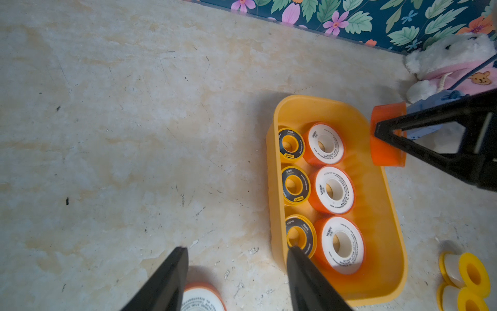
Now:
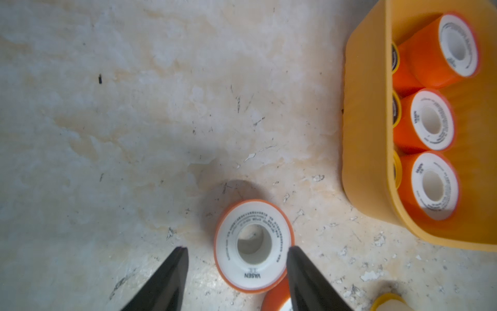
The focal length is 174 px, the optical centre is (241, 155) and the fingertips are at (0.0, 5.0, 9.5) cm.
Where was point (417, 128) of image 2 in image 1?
[322, 199]
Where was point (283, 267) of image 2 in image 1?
out of view
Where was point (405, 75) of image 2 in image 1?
[310, 156]
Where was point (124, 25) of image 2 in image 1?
[89, 153]
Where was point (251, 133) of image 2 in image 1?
[194, 223]
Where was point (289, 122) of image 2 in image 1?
[226, 206]
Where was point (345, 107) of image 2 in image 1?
[269, 186]
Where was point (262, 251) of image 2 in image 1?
out of view
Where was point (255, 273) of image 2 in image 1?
out of view
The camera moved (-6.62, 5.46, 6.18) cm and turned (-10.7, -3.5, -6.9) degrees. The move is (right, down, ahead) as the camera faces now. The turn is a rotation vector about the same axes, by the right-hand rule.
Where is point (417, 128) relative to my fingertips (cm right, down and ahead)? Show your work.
Same point in image 1: (322, 199)
Lens distortion: small
Without the rotation = (322, 199) rotated by (10.7, 3.5, 6.9) degrees = (328, 176)
Shift in x = 328 - 417 = -89 px
Pixels from centre = 328 - 241 = 87 px
Depth = (focal length * move right - pixels from centre * move ahead) / shift = (174 * (-6.62) - 87 * 6.18) / (-89) = (-1151.88 - 537.66) / (-89) = -1689.54 / (-89) = 19.0 cm
Right of the camera ~ 19.3 cm
Down from the camera ~ -2.8 cm
From the fingertips = (right, down, depth) - fingertips = (19.3, -2.8, 19.0) - (0.0, 5.0, 9.5) = (19.3, -7.8, 9.5) cm
Between the fingers? no
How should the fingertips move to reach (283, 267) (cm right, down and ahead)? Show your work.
Same point in image 1: out of view, so can't triangulate
Depth by eye ~ 15.1 cm
Right of the camera ~ 3.7 cm
Down from the camera ~ 9.1 cm
From the fingertips = (right, down, depth) - fingertips = (3.7, 9.1, 15.1) - (0.0, 5.0, 9.5) = (3.7, 4.1, 5.6) cm
Between the fingers? no
